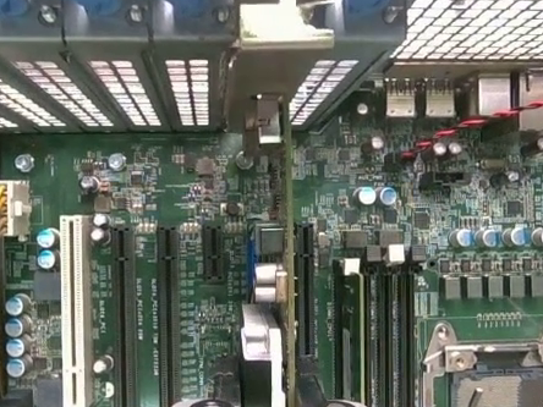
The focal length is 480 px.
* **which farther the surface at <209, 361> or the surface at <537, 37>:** the surface at <209, 361>
